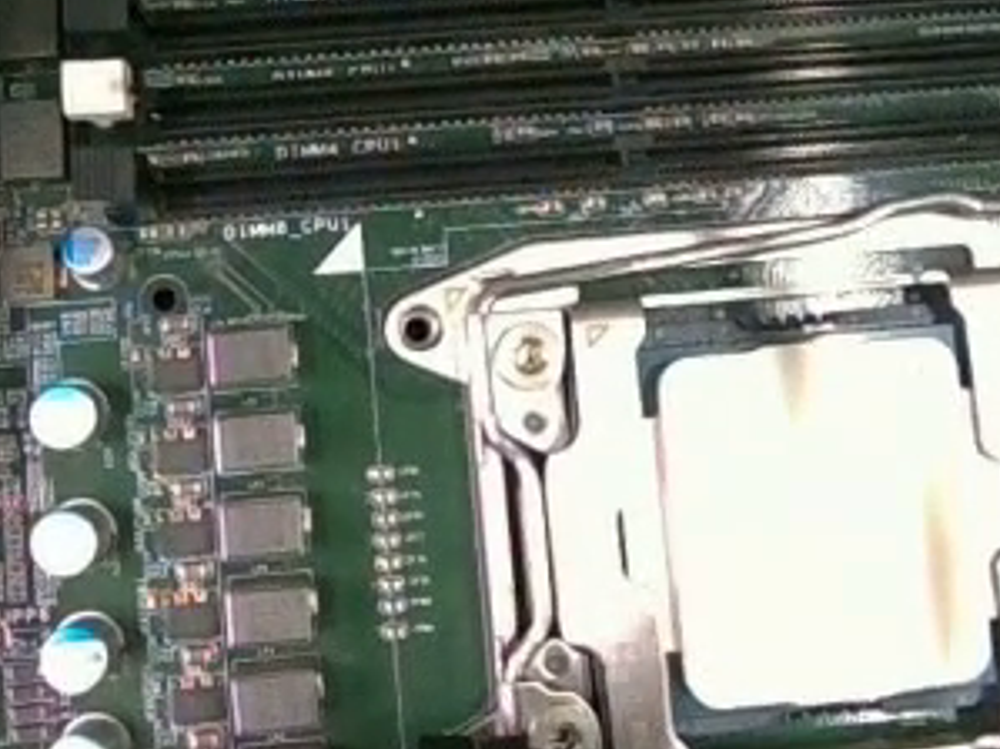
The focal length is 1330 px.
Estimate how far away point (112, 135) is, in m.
0.16
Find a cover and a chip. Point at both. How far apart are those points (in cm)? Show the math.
Cover: pixel (526, 409), depth ≈ 16.5 cm
Chip: pixel (831, 513), depth ≈ 16.2 cm
Gap across the image ≈ 3.9 cm
Depth gap = 16.5 − 16.2 = 0.3 cm
Total distance = √(gap across the image² + depth gap²) = √(3.9² + 0.3²) = 3.9 cm
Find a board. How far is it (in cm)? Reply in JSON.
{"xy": [282, 543], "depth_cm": 15.9}
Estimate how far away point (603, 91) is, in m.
0.17
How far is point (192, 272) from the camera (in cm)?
16.9
